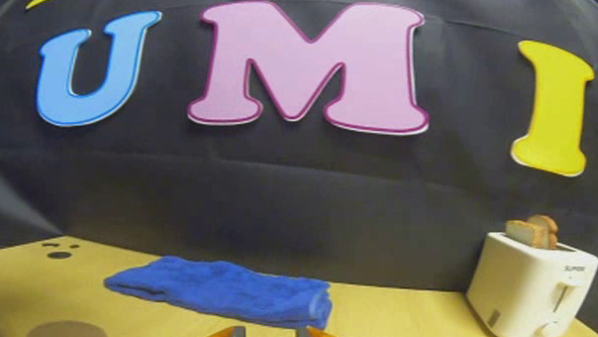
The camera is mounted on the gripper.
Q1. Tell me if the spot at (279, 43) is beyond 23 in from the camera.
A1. No

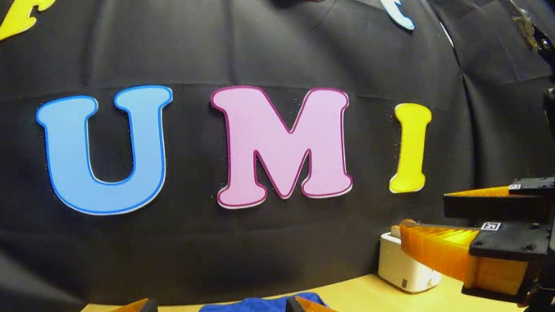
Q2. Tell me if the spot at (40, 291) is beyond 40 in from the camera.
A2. No

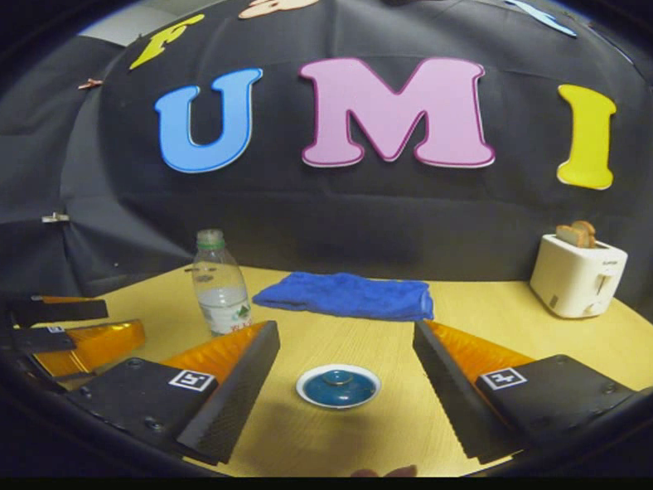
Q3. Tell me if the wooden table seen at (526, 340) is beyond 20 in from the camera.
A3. No

